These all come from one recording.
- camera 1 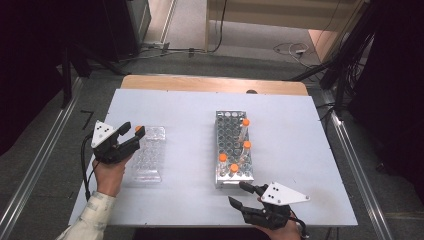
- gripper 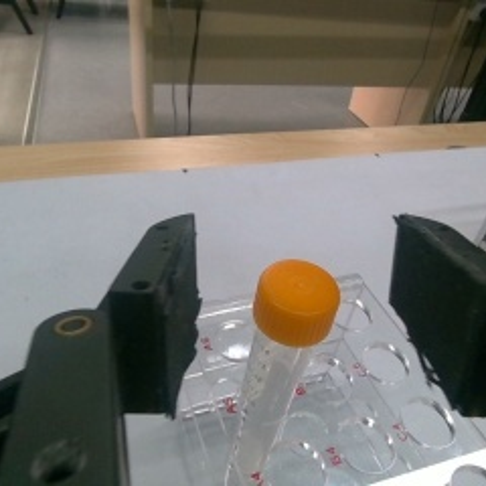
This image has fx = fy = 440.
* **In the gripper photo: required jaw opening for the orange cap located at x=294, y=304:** 2.0 centimetres
